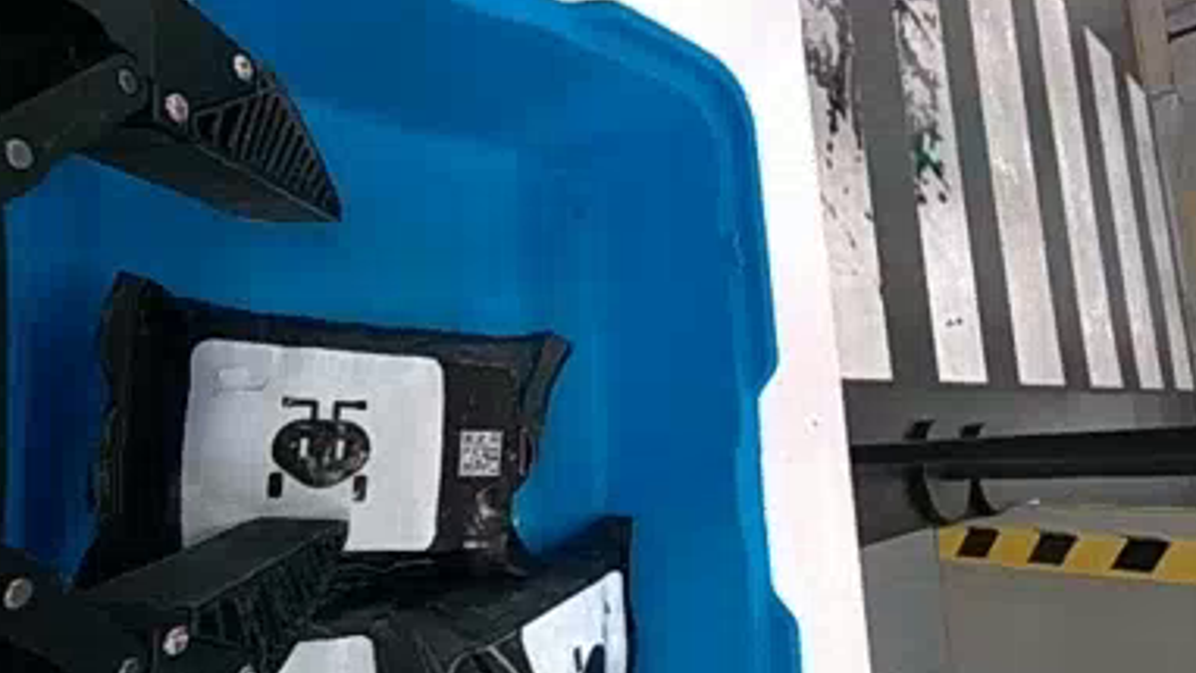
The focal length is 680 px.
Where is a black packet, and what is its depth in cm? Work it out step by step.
Pixel: (289, 417)
Opposite edges: (105, 430), (514, 490)
Span in pixels = sqrt((514 - 105)^2 + (490 - 430)^2) = 413 px
Physical span: about 11.3 cm
Depth = focal length * physical span / span in pixels = 680 * 11.3 / 413 = 18.6 cm
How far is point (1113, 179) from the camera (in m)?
4.142
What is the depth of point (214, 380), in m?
0.171
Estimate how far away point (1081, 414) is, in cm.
316.8
